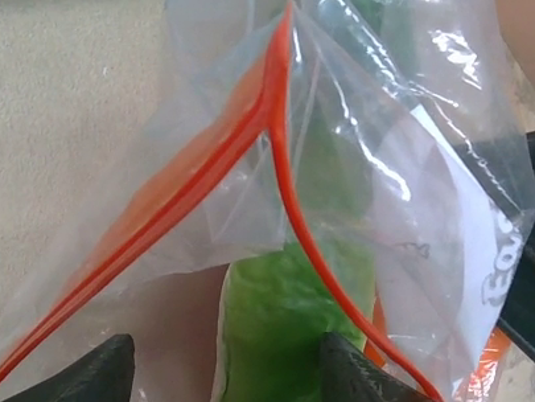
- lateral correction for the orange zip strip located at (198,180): 0.4 cm to the left
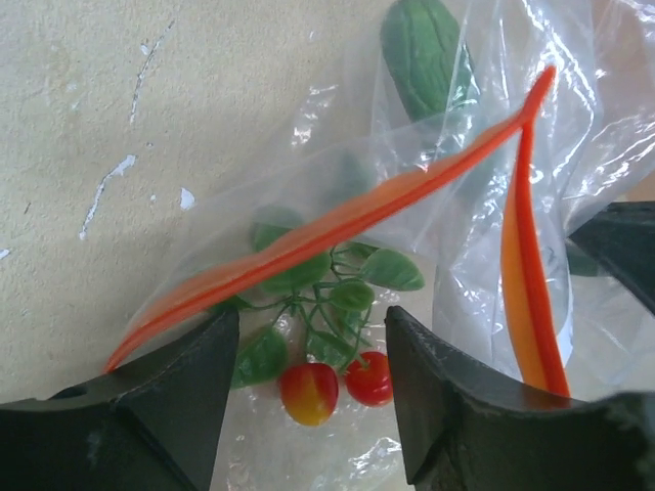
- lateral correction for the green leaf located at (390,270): 3.3 cm to the right
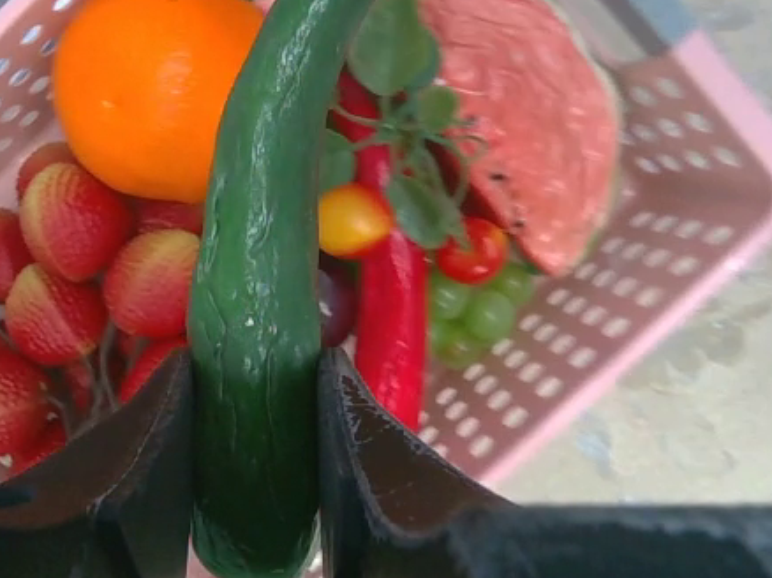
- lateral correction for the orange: 3.4 cm to the left
